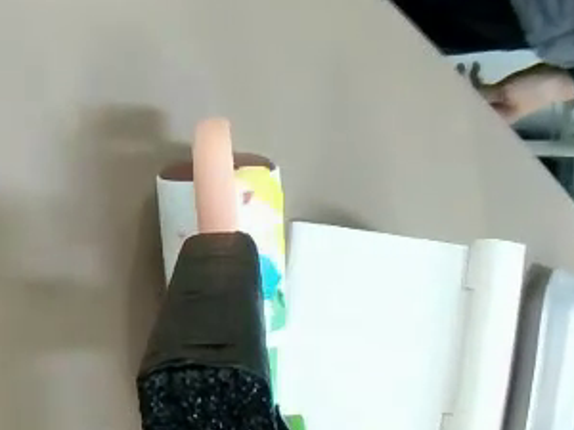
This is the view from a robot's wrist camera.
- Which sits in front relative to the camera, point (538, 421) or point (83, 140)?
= point (83, 140)
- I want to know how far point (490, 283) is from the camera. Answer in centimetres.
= 31.1
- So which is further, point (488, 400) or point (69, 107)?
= point (488, 400)
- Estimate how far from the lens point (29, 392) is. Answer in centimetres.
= 20.8
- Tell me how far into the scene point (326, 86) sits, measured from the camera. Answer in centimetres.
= 34.7
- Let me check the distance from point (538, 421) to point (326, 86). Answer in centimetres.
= 62.7
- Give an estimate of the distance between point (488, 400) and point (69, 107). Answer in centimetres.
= 22.3
